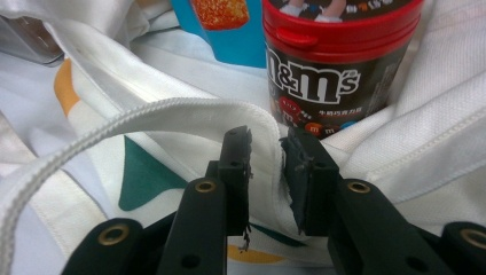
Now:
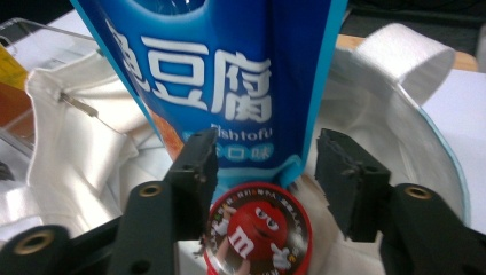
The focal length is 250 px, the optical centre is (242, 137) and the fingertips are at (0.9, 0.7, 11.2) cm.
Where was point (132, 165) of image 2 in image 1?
[142, 45]
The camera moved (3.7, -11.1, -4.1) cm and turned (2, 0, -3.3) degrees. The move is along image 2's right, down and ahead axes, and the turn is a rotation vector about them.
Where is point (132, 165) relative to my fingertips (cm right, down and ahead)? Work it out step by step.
Same point in image 1: (142, 45)
Lens distortion: small
With the camera's turn undone = (142, 45) rotated by (-2, 0, 3.3) degrees = (148, 49)
Parallax in y = 49 - 165 = -116 px
Pixels from centre = 49 - 137 = -88 px
Depth = (focal length * move down - pixels from centre * move ahead) / parallax = (250 * (-11.1) - (-88) * (-4.1)) / (-116) = (-2775 - 360.8) / (-116) = -3135.8 / (-116) = 27.0 cm
Right of the camera = (x - centre x) * depth / focal length = (132 - 242) * 27.0 / 250 = -11.9 cm
Down from the camera = (y - centre y) * depth / focal length = (165 - 137) * 27.0 / 250 = 3.0 cm
From the fingertips = (right, down, depth) - fingertips = (-11.9, 3.0, 27.0) - (0.9, 0.7, 11.2) = (-12.8, 2.3, 15.8) cm
Between the fingers? no
